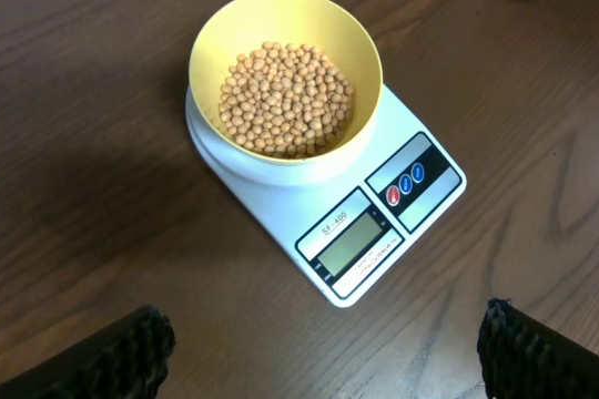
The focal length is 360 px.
State the distance between the gripper fingertips and the white scale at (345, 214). In inches, please. ~7.0in.
Moving forward 3.8in along where it's aimed, does the hand stay short of the pale-yellow bowl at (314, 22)? (Y/N) Y.
To point directly at the pale-yellow bowl, which way does the arm need to shift in the wrist camera view, upward or downward? Up.
To center the gripper on the display at (363, 232), go left or right? Right.
How far should the end effector advance along its axis to be level with the display at (363, 232), in inches? ~6.4in.
